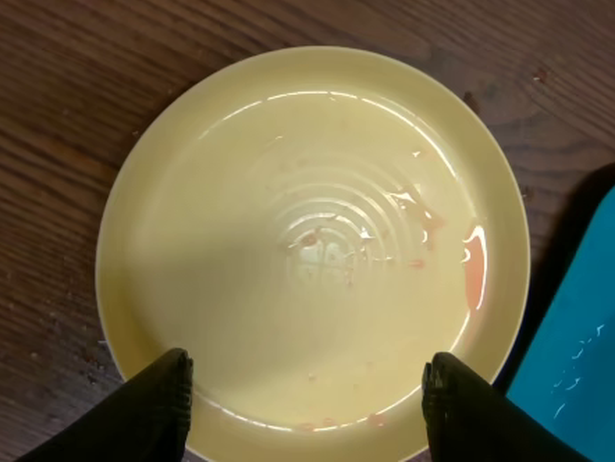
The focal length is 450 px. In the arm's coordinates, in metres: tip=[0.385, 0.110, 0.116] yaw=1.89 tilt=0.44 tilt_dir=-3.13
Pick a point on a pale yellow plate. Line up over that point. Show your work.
Pale yellow plate: pixel (313, 238)
Spot straight below the gripper: (273, 275)
Error right in the image ≈ 0.019 m
Error up in the image ≈ 0.018 m
Image right, in the arm's axes = (cos(yaw), sin(yaw)) = (cos(1.89), sin(1.89)) = (-0.314, 0.949)
Image up, in the arm's axes = (-sin(yaw), cos(yaw)) = (-0.949, -0.314)
Move = error right · image right + error up · image up = 0.019 · (-0.314, 0.949) + 0.018 · (-0.949, -0.314) = (-0.023, 0.012) m
New position = tip + move = (0.385, 0.110) + (-0.023, 0.012) = (0.362, 0.122) m
Distance to move = √((-0.023)² + 0.012²) = 0.026 m
Lined up before moving (within 0.02 m)? 0.026 ≥ 0.02, so no
